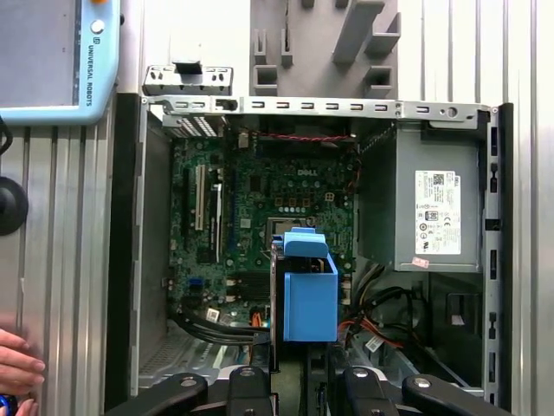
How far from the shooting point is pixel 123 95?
1.000ft

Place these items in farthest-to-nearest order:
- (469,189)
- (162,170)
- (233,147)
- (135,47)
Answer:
(135,47)
(233,147)
(162,170)
(469,189)

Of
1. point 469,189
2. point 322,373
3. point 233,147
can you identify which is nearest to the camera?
point 322,373

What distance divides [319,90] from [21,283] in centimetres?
49.9

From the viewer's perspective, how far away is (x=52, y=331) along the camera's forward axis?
471mm

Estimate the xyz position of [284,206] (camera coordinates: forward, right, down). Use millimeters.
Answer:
(456, 9, -7)

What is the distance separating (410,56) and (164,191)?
1.276ft

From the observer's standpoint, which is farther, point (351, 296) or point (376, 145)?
point (351, 296)

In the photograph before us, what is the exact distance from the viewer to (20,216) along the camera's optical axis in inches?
18.50

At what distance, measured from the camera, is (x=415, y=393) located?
9.9 centimetres

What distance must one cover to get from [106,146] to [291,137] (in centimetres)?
30.2

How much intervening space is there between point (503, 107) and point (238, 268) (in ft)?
1.11

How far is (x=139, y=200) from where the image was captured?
12.06 inches

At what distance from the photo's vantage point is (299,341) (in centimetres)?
12.4

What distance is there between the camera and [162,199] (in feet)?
1.40

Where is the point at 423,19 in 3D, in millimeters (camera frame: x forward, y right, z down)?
(485, 210, -276)

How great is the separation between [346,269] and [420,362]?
137 millimetres

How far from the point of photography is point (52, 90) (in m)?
0.45

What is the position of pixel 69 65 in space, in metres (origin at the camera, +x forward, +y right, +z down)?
(0.449, -0.275, -0.195)

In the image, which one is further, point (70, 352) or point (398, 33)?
point (70, 352)

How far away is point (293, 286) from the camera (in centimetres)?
12.3

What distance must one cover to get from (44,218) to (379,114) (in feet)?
1.51

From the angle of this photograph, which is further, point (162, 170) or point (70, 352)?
point (70, 352)
